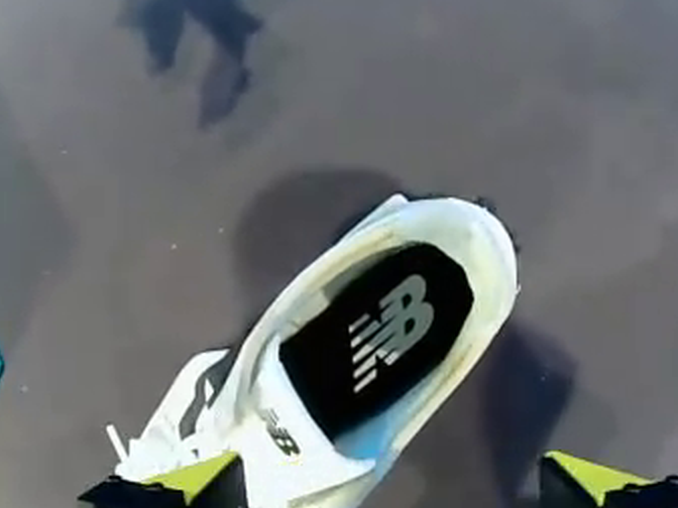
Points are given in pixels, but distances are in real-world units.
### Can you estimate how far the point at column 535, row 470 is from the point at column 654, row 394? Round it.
Approx. 10 cm

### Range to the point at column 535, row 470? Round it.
Approx. 23 cm

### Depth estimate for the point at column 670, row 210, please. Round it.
Approx. 22 cm

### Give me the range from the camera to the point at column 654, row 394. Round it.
Approx. 22 cm

